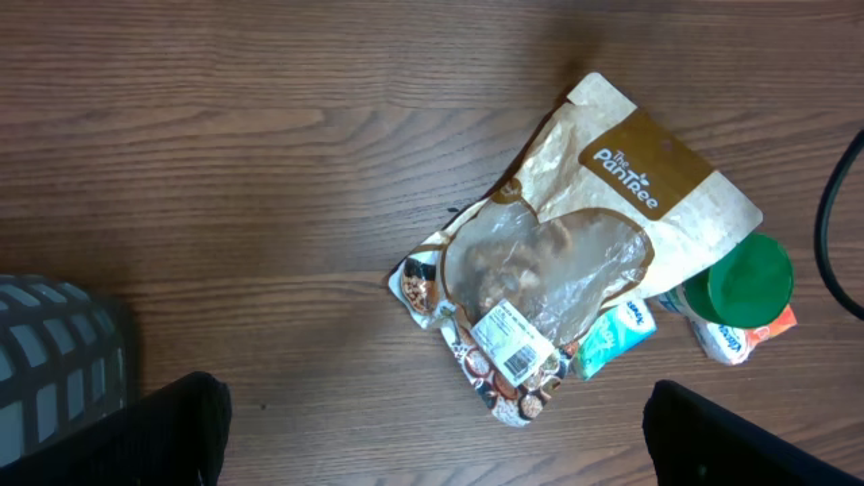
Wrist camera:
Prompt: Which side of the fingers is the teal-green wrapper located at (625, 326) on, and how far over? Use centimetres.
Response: Laterally, the teal-green wrapper located at (625, 326) lies away from the gripper tips by 14.7 cm to the right.

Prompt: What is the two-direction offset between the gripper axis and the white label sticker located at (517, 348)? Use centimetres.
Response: The alignment correction needed for the white label sticker located at (517, 348) in the gripper frame is 5.6 cm to the right and 11.9 cm down.

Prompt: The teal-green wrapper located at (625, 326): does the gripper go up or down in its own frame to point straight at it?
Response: To aim directly at the teal-green wrapper located at (625, 326), the end effector must shift, in its own frame, down.

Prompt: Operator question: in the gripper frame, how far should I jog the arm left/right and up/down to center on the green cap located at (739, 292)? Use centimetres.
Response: The in-plane displacement from the gripper axis to the green cap located at (739, 292) amounts to 20.2 cm to the right and 8.3 cm down.

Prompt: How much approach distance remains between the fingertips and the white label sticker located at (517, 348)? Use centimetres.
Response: The white label sticker located at (517, 348) lies ahead of the gripper tips, along the gripper axis, by 16.1 cm.

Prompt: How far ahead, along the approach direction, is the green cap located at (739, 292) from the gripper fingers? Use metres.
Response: Counting only the direction the gripper points, the green cap located at (739, 292) is ahead of the jaw tips by 0.174 m.

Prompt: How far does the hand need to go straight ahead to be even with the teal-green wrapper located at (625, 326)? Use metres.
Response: The approach depth from the fingertips to the teal-green wrapper located at (625, 326) is about 0.202 m.

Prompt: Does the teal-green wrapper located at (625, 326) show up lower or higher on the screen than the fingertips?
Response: The teal-green wrapper located at (625, 326) is higher in the frame.

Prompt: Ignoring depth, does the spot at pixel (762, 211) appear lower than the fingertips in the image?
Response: No.

